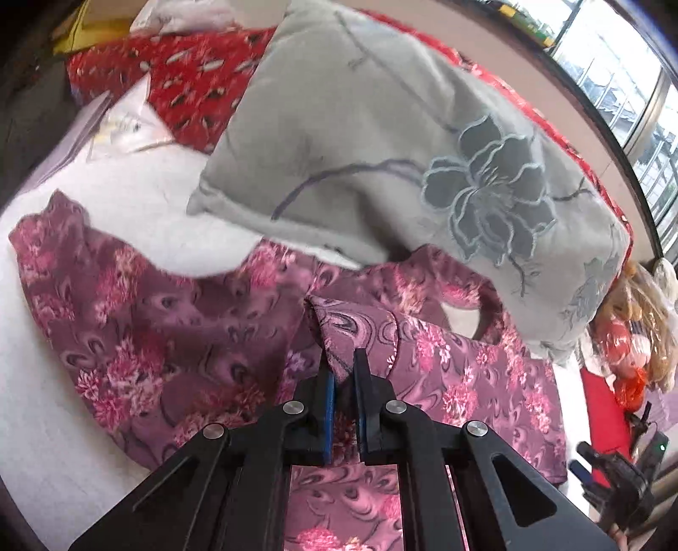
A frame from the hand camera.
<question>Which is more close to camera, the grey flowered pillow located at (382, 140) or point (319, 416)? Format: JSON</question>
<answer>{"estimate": "point (319, 416)"}</answer>
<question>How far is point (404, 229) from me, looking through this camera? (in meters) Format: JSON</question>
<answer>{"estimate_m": 0.263}</answer>
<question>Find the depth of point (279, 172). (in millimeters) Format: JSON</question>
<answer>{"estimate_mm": 246}</answer>
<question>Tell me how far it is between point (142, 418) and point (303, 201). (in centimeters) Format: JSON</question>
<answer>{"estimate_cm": 23.7}</answer>
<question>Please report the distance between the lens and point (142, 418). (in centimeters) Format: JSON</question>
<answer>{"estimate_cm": 9.4}</answer>
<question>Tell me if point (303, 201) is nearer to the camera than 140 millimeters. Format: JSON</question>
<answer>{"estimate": false}</answer>
